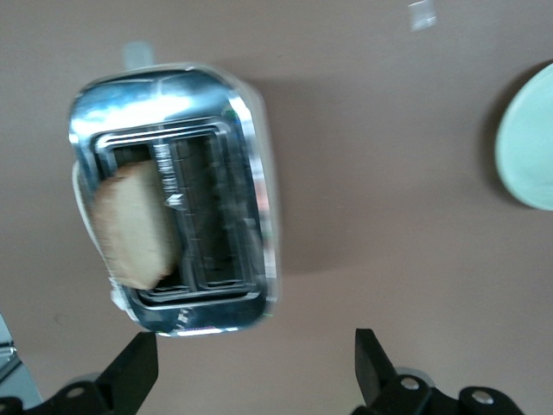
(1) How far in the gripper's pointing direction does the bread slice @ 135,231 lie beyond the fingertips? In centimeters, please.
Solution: Approximately 12 centimeters.
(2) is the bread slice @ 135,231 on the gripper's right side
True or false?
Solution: False.
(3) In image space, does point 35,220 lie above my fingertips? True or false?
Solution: True.
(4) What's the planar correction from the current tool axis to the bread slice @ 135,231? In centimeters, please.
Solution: Left by 11 centimeters, then up by 4 centimeters.
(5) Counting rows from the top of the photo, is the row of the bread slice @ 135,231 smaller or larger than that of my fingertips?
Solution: Smaller.
